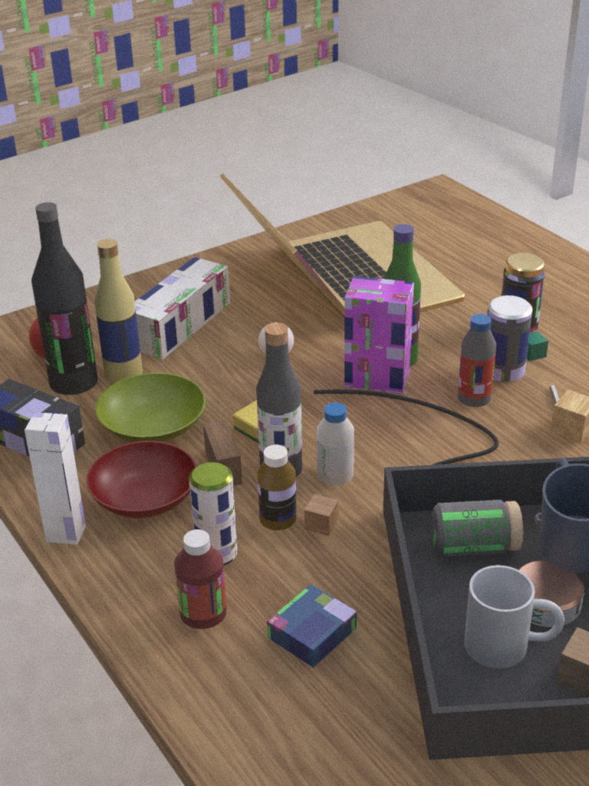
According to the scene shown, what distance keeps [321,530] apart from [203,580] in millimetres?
227

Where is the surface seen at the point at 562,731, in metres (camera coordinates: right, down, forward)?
(0.280, 0.353, 1.205)

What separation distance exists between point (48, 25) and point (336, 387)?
3.029 meters

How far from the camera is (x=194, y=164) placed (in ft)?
14.316

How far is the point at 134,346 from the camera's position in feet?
5.837

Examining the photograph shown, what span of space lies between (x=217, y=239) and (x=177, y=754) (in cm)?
278.9

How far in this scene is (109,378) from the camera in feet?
5.924

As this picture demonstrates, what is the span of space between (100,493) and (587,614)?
2.143ft

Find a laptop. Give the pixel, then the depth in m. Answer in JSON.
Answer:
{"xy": [353, 259], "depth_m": 2.091}

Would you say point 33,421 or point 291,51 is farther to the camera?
point 291,51

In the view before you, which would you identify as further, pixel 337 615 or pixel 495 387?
pixel 495 387

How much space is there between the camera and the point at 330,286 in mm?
2014

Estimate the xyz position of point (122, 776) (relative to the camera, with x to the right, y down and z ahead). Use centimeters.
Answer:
(-31.9, 71.0, 213.5)

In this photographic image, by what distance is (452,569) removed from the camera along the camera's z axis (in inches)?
57.00

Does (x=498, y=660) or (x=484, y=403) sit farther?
(x=484, y=403)

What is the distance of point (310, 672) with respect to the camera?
1.321 metres

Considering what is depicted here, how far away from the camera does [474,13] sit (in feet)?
14.750

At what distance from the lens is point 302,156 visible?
14.440 feet
